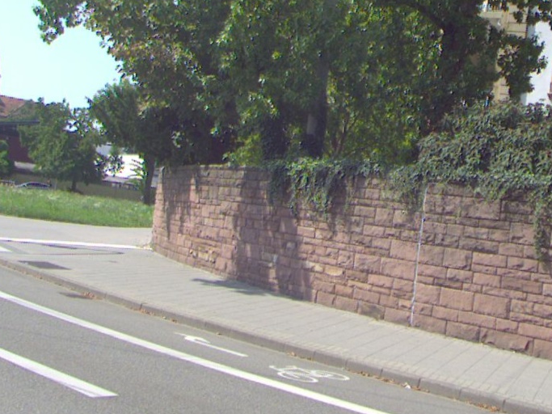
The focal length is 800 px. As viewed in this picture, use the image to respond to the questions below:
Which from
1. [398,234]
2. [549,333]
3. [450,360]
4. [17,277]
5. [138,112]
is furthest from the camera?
[138,112]

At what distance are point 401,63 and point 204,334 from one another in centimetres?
1153

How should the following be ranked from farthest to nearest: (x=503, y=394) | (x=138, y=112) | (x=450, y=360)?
(x=138, y=112)
(x=450, y=360)
(x=503, y=394)

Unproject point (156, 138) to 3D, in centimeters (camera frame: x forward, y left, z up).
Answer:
(2072, 304, 166)

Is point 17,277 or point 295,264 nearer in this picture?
point 17,277

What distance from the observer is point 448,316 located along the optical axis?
1199cm

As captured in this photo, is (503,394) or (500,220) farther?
(500,220)

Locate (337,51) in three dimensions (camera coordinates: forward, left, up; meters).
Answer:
(15.95, -1.24, 2.98)

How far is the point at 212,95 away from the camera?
21.1 meters

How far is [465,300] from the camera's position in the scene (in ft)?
38.8

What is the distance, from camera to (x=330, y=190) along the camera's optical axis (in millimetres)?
14105

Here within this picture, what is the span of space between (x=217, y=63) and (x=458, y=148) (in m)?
7.36

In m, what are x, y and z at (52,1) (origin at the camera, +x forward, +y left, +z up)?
(15.98, 4.33, 3.85)

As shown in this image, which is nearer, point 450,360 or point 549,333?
point 450,360

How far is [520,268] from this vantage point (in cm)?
1124

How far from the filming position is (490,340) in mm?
11460

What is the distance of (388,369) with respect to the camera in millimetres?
9102

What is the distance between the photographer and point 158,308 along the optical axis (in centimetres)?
1199

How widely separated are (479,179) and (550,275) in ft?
5.88

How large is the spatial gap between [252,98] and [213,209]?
11.8ft

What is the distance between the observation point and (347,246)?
13.8m

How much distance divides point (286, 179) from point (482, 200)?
4580mm

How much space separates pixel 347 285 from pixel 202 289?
2688 mm
